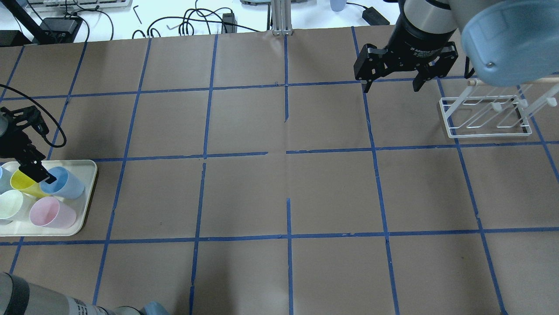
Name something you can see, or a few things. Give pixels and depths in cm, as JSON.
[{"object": "blue cup on desk", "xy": [336, 5], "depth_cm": 119.5}, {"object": "pink plastic cup", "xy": [48, 211], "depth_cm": 80.3}, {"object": "black power adapter", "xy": [370, 15], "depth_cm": 117.0}, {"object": "white wire cup rack", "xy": [491, 114], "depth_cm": 88.0}, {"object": "black cable bundle", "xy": [188, 19], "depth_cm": 119.2}, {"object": "black box on desk", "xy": [53, 30], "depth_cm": 122.1}]
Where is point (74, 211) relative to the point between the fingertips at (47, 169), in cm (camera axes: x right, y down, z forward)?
6.1, 11.1, 1.2
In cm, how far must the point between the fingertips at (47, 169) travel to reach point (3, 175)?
13.3
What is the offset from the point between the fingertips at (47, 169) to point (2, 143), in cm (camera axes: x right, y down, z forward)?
0.8, -6.2, -14.0
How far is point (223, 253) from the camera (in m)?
0.78
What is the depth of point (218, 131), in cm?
92.8
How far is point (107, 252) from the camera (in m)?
0.80
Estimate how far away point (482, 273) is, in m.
0.73
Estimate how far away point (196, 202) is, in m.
0.84
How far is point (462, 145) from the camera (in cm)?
86.5
